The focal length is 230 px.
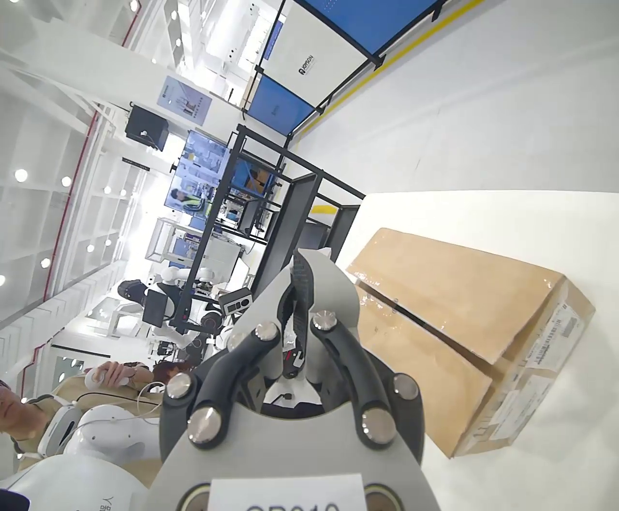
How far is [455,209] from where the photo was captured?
1.703 ft

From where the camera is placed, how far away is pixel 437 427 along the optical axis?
26.6cm

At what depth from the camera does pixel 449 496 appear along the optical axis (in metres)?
0.36

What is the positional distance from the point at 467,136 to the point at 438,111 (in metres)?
0.39

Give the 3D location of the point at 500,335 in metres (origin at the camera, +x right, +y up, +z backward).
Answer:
(0.202, -0.076, -0.228)

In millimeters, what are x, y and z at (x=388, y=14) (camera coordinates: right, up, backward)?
(783, 2204, -1864)

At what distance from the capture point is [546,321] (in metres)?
0.23

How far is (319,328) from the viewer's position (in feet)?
0.28

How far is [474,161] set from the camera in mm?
1131

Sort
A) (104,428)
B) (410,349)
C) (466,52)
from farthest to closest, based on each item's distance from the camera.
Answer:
(466,52), (104,428), (410,349)

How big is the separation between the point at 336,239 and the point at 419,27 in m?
2.34

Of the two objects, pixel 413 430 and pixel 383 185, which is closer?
pixel 413 430

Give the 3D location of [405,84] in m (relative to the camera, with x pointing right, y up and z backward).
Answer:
(0.894, 1.513, -1.891)

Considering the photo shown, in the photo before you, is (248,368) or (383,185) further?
(383,185)

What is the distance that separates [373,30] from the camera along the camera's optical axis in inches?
81.38

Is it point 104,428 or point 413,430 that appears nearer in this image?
point 413,430

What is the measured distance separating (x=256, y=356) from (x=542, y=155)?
53.50 inches

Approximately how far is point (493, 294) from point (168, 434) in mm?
318

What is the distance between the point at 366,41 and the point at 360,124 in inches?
32.84

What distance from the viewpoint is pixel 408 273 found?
14.29 inches

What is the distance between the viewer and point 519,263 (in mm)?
251

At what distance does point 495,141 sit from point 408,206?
882 mm

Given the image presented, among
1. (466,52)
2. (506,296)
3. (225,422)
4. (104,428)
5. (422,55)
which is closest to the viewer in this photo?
(225,422)
